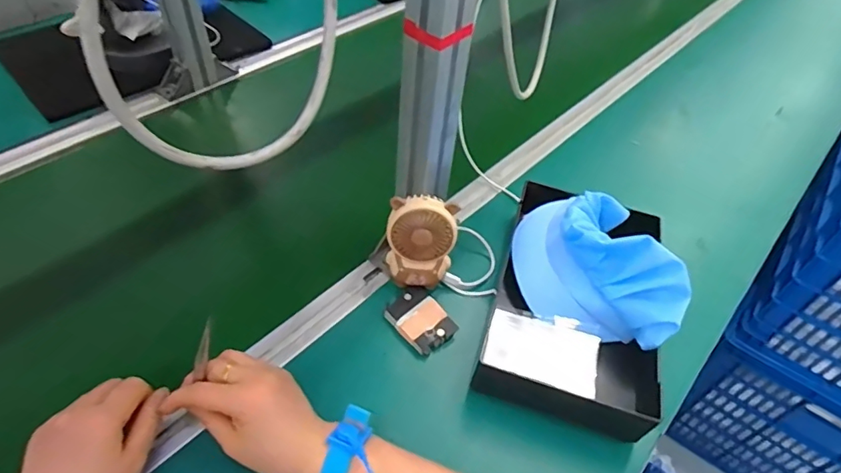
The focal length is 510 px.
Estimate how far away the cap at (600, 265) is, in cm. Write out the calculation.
Edges: (514, 274), (689, 274)
Physical span: about 18.5 cm
Span in the image = 689 - 514 = 175 px
Depth = focal length * physical span / span in the image = 510 * 18.5 / 175 = 53.9 cm
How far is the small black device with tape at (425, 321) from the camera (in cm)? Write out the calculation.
Edges: (403, 290), (449, 340)
Physical span: about 7.1 cm
Span in the image = sqrt((449 - 403)^2 + (340 - 290)^2) = 68 px
Depth = focal length * physical span / span in the image = 510 * 7.1 / 68 = 53.2 cm
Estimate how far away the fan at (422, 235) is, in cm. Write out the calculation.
Edges: (423, 194), (423, 287)
Physical span: about 9.5 cm
Span in the image = 287 - 194 = 93 px
Depth = focal length * physical span / span in the image = 510 * 9.5 / 93 = 52.1 cm
